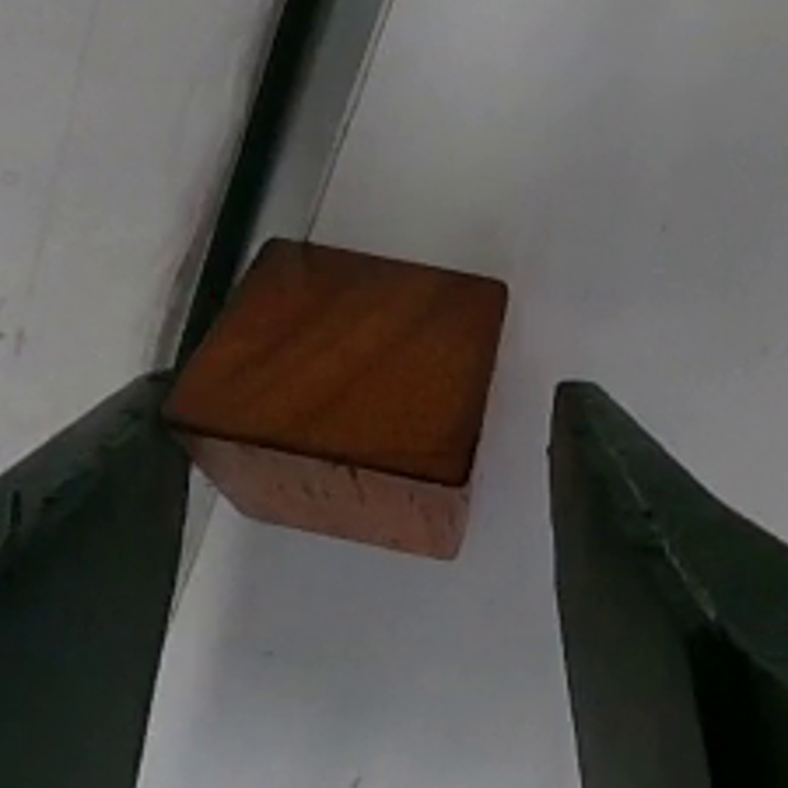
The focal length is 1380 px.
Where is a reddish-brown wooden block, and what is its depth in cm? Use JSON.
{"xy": [327, 404], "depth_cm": 13.6}
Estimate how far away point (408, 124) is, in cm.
15.8
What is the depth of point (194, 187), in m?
0.16
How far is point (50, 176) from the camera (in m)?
0.16
